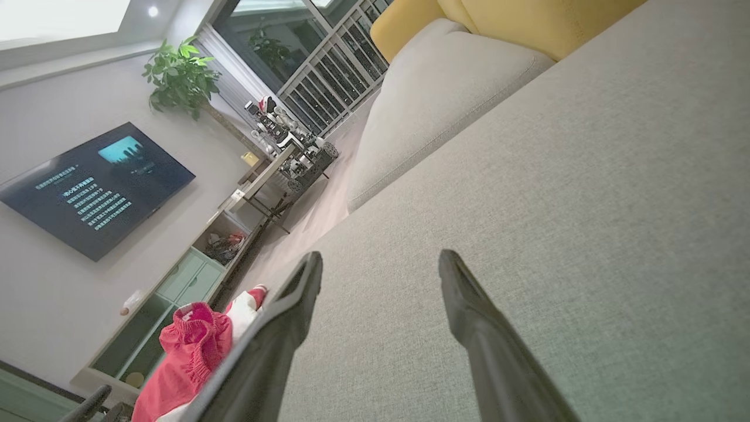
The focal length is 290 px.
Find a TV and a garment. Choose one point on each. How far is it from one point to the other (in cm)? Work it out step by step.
TV: at (94, 187), depth ≈ 210.7 cm
Garment: at (187, 346), depth ≈ 42.5 cm
Difference in the image plane ≈ 184.9 cm
Depth difference = 210.7 - 42.5 = 168.2 cm
Total distance = √(difference in the image plane² + depth difference²) = √(184.9² + 168.2²) = 250.0 cm
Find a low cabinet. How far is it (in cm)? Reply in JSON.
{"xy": [175, 288], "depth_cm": 197.7}
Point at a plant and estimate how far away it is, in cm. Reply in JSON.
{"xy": [181, 77], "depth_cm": 314.2}
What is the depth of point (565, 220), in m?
0.203
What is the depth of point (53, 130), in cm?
211.9
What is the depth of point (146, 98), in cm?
288.3
